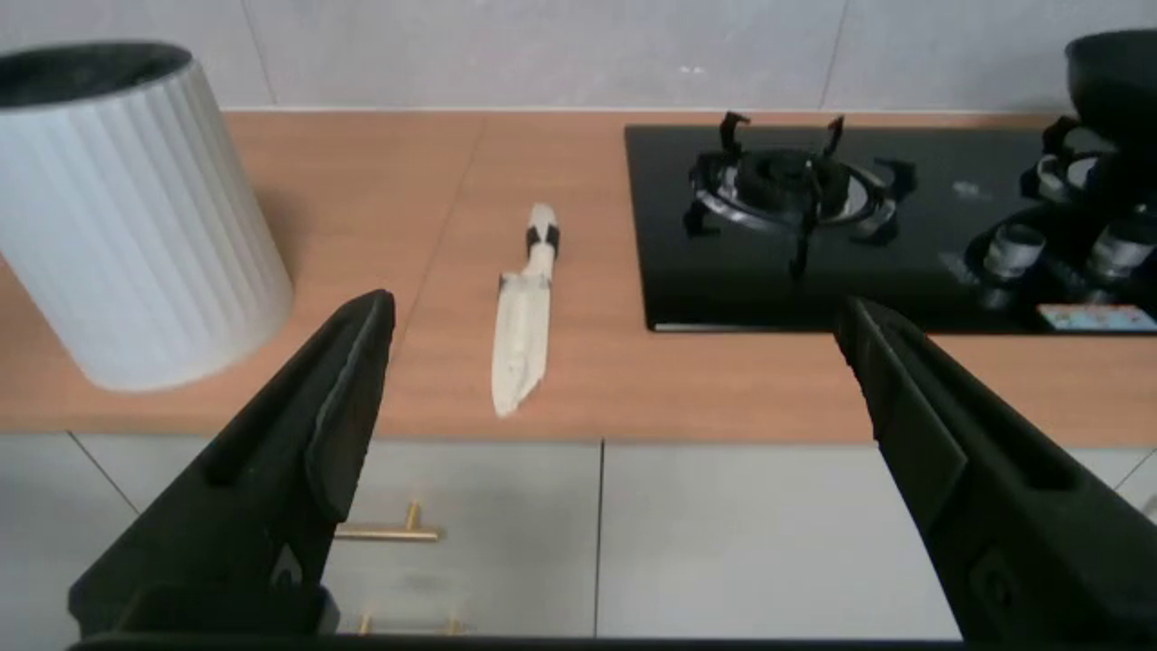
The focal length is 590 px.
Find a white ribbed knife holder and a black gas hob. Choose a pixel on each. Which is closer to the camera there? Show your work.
White ribbed knife holder: pixel (138, 250), depth: about 36.2 cm
Black gas hob: pixel (937, 223), depth: about 54.3 cm
Depths: 36.2 < 54.3
Answer: white ribbed knife holder
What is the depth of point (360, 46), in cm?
80.3
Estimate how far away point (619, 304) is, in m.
0.46
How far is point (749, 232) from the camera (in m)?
0.53
